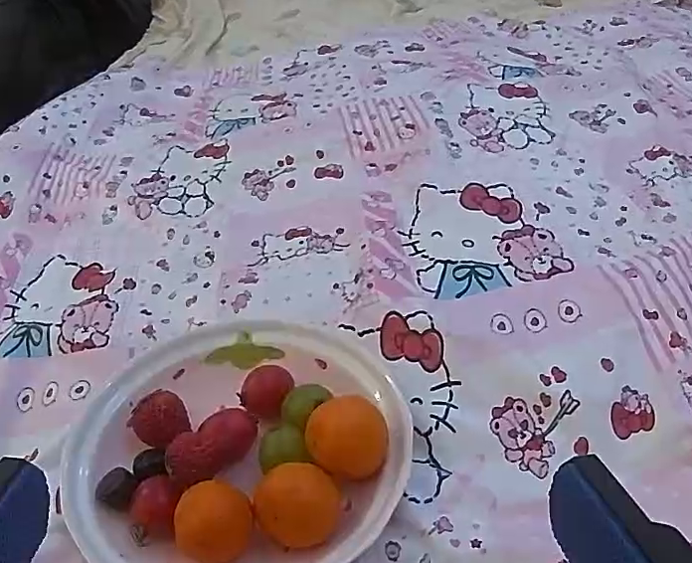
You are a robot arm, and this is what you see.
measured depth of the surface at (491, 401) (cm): 34
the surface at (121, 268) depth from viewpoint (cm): 47
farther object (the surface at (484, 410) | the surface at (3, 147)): surface at (3, 147)
